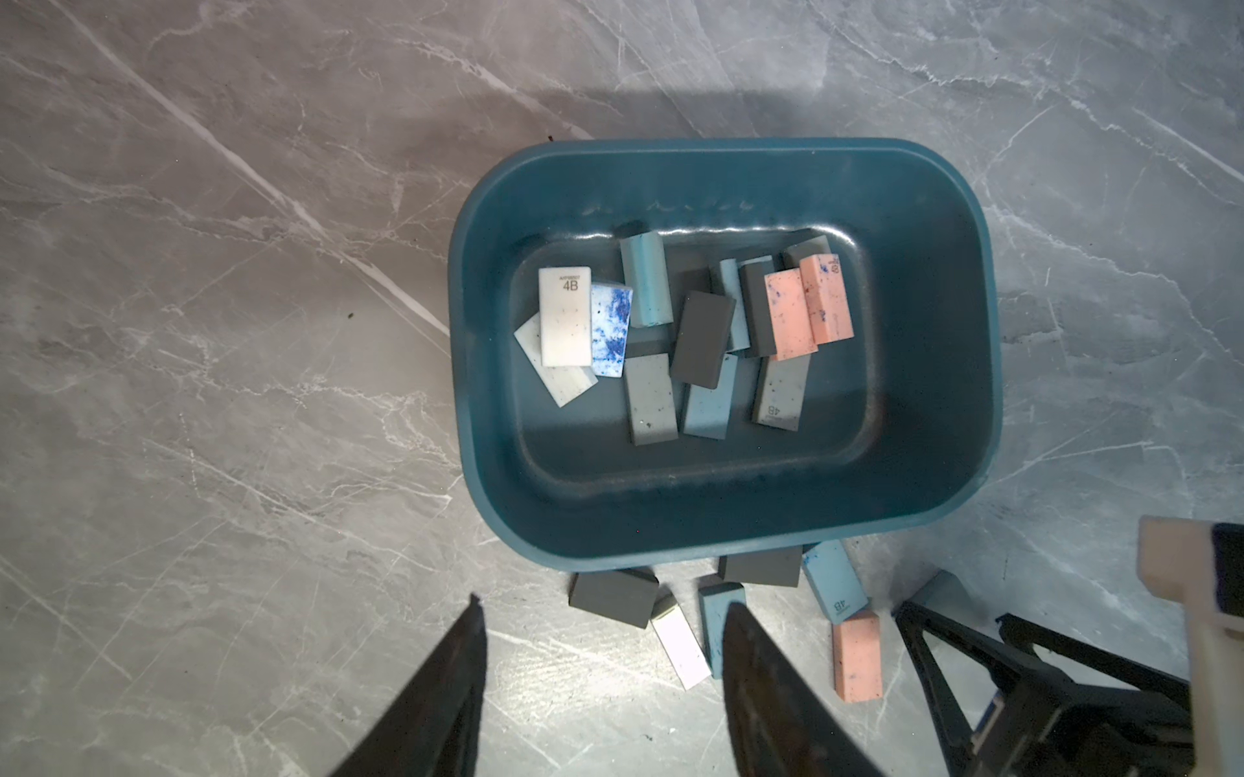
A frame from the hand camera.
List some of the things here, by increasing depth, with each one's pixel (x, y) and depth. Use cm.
1. white eraser: [564, 292], 20.5 cm
2. blue eraser: [611, 304], 21.7 cm
3. gray eraser: [752, 272], 21.7 cm
4. gray eraser: [705, 322], 22.1 cm
5. white eraser: [564, 384], 22.4 cm
6. blue eraser: [724, 274], 22.5 cm
7. blue eraser: [644, 261], 22.6 cm
8. pink eraser: [823, 282], 22.8 cm
9. gray eraser: [648, 384], 23.3 cm
10. pink eraser: [793, 335], 23.3 cm
11. gray eraser: [626, 596], 23.5 cm
12. white eraser: [687, 658], 23.6 cm
13. blue eraser: [707, 414], 23.7 cm
14. gray eraser: [781, 388], 24.3 cm
15. gray eraser: [780, 566], 24.6 cm
16. gray eraser: [792, 256], 24.6 cm
17. teal plastic bin: [900, 425], 24.7 cm
18. blue eraser: [832, 578], 25.0 cm

